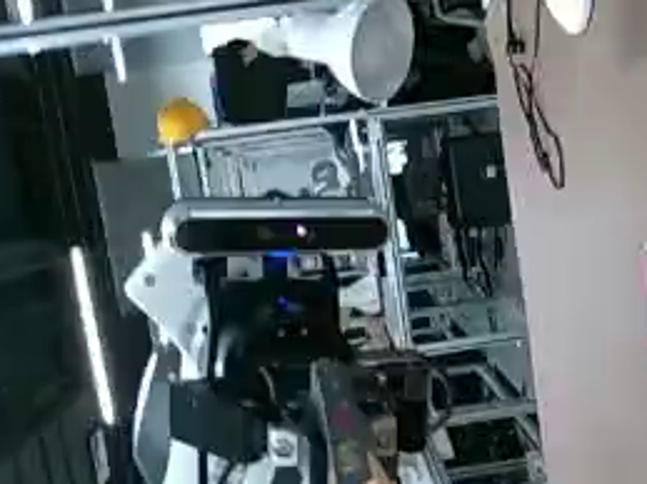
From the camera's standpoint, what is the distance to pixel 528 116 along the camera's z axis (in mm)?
1483

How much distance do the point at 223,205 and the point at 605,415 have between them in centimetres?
87.8

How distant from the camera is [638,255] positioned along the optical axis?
102.8cm

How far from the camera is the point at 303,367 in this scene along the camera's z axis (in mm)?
500

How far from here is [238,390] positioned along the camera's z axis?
0.49 metres

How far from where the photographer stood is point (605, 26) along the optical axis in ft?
3.48

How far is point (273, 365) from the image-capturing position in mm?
502

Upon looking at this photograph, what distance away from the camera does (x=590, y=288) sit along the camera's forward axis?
1248 mm

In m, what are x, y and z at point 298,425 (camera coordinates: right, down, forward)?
(-0.010, 0.082, 0.431)

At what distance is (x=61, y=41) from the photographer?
1664mm

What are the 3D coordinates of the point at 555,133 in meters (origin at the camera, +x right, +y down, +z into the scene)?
(0.324, -0.150, 1.334)

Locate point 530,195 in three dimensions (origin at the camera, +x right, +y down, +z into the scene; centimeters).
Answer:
(33.7, -7.4, 155.2)

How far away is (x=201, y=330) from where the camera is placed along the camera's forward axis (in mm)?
551
